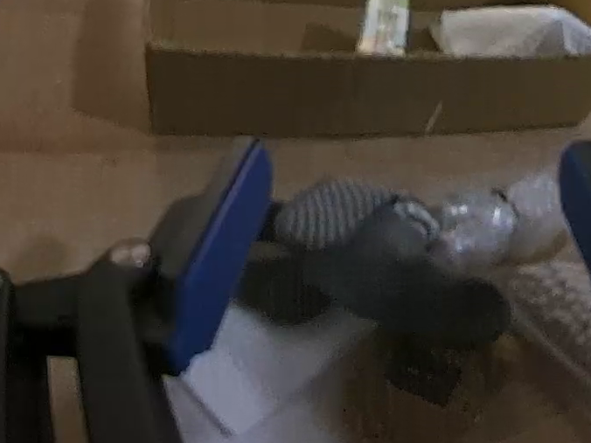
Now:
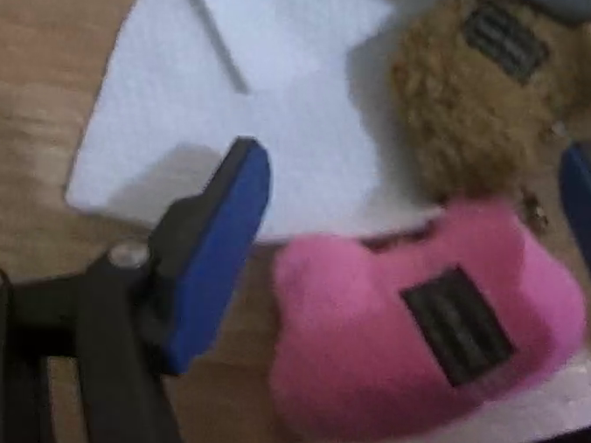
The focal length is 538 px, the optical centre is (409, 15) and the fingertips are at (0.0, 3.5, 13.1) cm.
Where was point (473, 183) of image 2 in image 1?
out of view
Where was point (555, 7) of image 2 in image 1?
[459, 341]
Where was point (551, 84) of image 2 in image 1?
[466, 394]
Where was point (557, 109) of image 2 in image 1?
[474, 409]
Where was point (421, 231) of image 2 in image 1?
out of view
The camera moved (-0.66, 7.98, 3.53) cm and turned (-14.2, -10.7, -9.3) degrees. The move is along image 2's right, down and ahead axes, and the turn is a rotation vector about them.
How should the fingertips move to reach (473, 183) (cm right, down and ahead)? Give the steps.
Same point in image 1: out of view, so can't triangulate
Depth ≈ 13.2 cm
Right of the camera ≈ 1.6 cm
Down from the camera ≈ 4.3 cm
Offset = (right, down, depth) − fingertips = (1.6, 4.3, 13.2) − (0.0, 3.5, 13.1) = (1.6, 0.8, 0.1) cm
If I closed now, would that point be between the fingertips? yes
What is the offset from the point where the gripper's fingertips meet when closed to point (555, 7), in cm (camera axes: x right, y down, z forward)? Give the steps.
Same point in image 1: (459, 341)
Lens distortion: too large to triangulate
Depth ≈ 15.1 cm
Right of the camera = (x − centre x) × depth ÷ focal length = (555 − 409) × 15.1 ÷ 538 = 4.1 cm
Down from the camera = (y − centre y) × depth ÷ focal length = (7 − 15) × 15.1 ÷ 538 = -0.2 cm
Offset = (right, down, depth) − fingertips = (4.1, -0.2, 15.1) − (0.0, 3.5, 13.1) = (4.1, -3.7, 2.0) cm
If I closed now, would that point be between the fingertips? no
